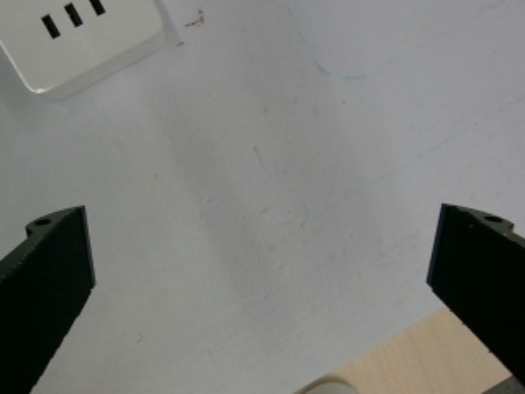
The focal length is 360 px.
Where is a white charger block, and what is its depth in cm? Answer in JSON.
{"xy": [69, 40], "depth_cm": 19.6}
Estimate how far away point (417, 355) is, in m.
0.301
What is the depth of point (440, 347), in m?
0.302
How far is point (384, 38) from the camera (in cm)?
24.5
